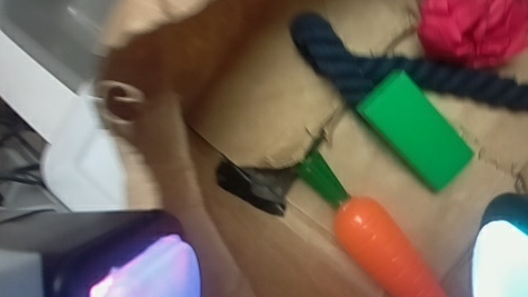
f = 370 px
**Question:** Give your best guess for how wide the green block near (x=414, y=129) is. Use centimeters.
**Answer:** 2.9 centimeters.

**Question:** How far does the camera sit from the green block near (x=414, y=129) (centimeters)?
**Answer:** 18.2 centimeters.

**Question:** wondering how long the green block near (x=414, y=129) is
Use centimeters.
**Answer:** 6.2 centimeters.

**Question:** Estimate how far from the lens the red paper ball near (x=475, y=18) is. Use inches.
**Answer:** 6.9 inches.

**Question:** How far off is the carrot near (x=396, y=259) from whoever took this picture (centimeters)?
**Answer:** 18.0 centimeters.

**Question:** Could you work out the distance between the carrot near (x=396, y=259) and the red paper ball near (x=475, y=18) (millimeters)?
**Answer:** 124 millimeters.

